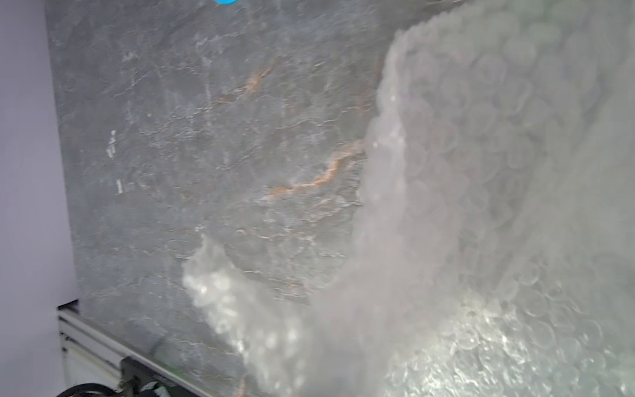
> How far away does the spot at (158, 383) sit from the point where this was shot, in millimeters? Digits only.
422
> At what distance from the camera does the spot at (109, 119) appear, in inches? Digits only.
16
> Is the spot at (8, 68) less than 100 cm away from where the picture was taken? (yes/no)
yes
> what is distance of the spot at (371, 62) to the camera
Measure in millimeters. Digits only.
227
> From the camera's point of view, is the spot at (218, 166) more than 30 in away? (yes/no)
no
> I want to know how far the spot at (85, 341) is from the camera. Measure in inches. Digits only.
21
